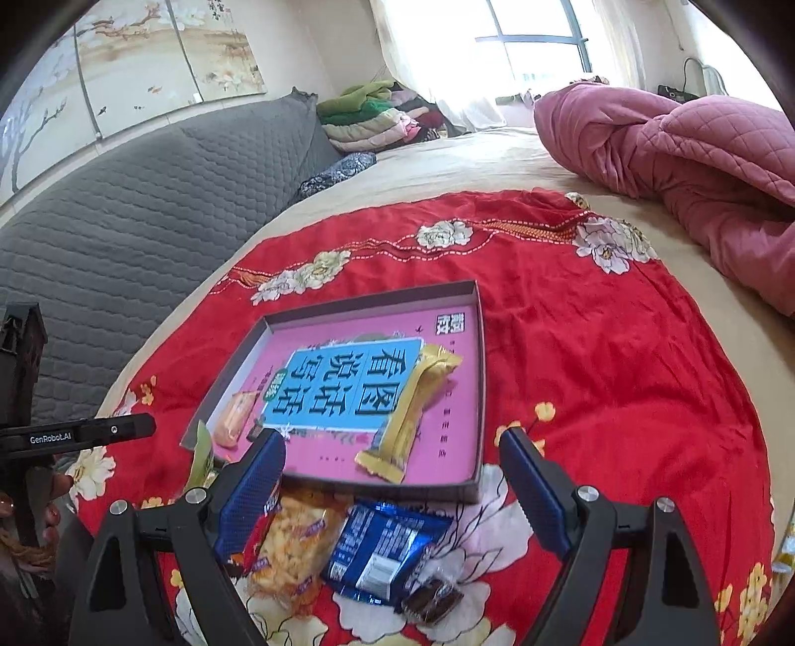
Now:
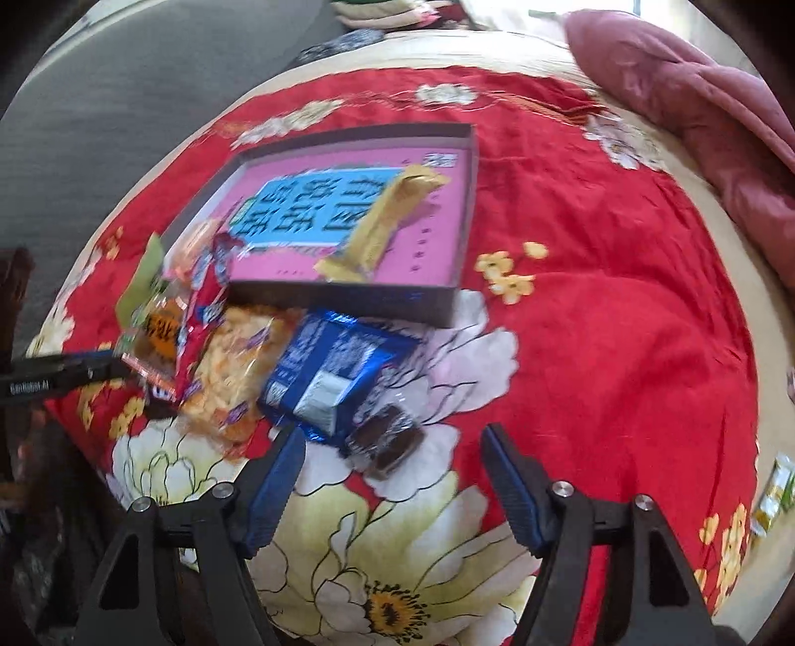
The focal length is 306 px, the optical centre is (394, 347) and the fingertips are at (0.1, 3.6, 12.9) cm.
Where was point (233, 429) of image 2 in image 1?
[302, 597]
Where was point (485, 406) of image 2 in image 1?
[510, 566]
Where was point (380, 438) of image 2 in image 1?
[428, 603]
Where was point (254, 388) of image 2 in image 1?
[316, 564]
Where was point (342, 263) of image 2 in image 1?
[378, 456]
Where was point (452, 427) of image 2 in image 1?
[485, 584]
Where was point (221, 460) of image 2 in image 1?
[291, 617]
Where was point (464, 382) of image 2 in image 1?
[491, 550]
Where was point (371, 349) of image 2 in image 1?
[414, 534]
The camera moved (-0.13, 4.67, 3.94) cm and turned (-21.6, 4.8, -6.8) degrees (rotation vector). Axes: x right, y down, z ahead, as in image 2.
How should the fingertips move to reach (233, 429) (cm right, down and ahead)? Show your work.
Match in image 1: (302, 597)
Lens distortion: too large to triangulate
Estimated depth ≈ 14.5 cm
Right of the camera ≈ -8.7 cm
Down from the camera ≈ 4.4 cm
Offset = (right, down, depth) − fingertips = (-8.7, 4.4, 14.5) − (0.1, 3.6, 12.9) = (-8.8, 0.8, 1.6) cm
Between the fingers? no
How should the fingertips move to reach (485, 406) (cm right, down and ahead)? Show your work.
Match in image 1: (510, 566)
Lens distortion: too large to triangulate
Estimated depth ≈ 14.2 cm
Right of the camera ≈ 4.4 cm
Down from the camera ≈ 2.8 cm
Offset = (right, down, depth) − fingertips = (4.4, 2.8, 14.2) − (0.1, 3.6, 12.9) = (4.3, -0.8, 1.3) cm
Between the fingers? maybe
